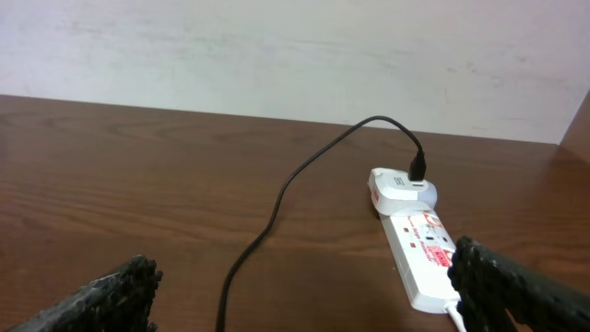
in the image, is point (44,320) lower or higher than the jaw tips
Lower.
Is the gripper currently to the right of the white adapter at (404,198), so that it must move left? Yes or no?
No.
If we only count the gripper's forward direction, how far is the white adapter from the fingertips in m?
Approx. 0.216 metres.
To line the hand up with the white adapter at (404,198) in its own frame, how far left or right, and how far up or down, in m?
0.123 metres to the right; 0.102 metres down.
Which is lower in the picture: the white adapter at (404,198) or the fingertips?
The fingertips.
